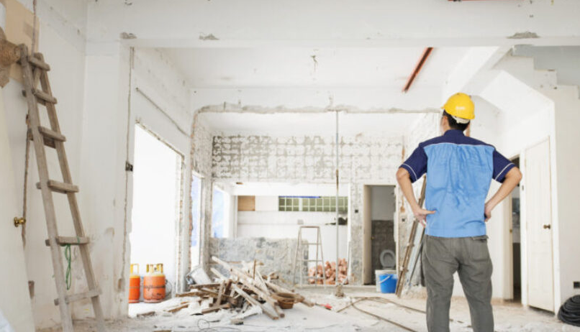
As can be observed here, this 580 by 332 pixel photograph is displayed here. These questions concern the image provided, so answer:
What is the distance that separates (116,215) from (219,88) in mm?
4018

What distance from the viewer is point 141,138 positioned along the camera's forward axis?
344 inches

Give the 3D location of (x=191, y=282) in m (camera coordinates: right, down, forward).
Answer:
(-1.61, 1.93, 8.80)

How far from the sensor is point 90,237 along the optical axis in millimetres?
5209

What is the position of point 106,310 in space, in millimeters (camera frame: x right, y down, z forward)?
(-1778, 1399, 5201)

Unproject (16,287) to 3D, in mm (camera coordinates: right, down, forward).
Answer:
(-1759, 783, 3488)

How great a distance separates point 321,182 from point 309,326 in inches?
262

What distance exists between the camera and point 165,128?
7494 millimetres

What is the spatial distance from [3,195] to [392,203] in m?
13.9

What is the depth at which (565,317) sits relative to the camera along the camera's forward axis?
5.58 m

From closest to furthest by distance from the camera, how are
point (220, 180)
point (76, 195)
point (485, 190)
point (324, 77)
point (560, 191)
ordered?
point (485, 190)
point (76, 195)
point (560, 191)
point (324, 77)
point (220, 180)

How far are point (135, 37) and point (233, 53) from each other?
6.20 ft

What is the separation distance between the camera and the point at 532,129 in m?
6.81

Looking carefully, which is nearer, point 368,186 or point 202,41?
point 202,41

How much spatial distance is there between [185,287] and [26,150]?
4.99 metres

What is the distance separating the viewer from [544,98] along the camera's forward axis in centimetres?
627

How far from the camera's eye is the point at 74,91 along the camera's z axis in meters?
5.20

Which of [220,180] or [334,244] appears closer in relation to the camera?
[220,180]

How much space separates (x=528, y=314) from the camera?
6.29m

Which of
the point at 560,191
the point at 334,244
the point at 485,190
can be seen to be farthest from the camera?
the point at 334,244

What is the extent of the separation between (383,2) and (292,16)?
0.94 metres

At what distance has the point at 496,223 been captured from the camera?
7621mm

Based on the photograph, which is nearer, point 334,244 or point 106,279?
point 106,279
